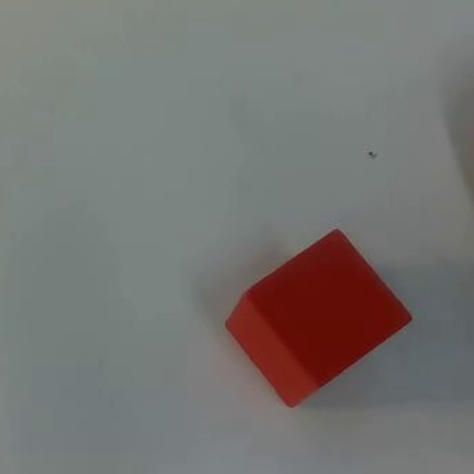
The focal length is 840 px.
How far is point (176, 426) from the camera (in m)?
0.364
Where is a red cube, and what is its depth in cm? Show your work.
Pixel: (310, 319)
Edges: (253, 361), (374, 272)
Size in the image = √((374 − 253)² + (361 − 272)²) = 150 px
Physical size ≈ 6.4 cm
Distance = focal length × physical size / size in the image = 840 × 6.4 / 150 = 35.8 cm
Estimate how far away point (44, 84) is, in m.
0.409
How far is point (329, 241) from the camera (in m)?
0.344
